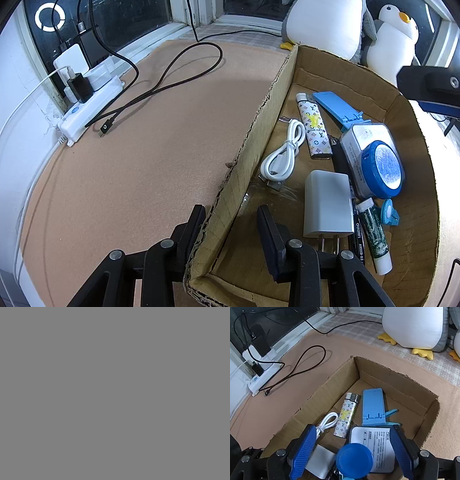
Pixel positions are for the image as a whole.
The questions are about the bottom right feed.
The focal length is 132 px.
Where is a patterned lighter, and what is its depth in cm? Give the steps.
Position in the image: (346, 417)
Edge pixels: (339, 437), (354, 393)
Size in the image = √((354 - 339)² + (437 - 393)²) = 46 px
True size ≈ 8.3 cm
Distance = focal length · true size / size in the image = 132 · 8.3 / 46 = 23.8 cm
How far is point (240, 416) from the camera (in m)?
0.300
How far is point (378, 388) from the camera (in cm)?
24.4
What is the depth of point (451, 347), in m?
0.281
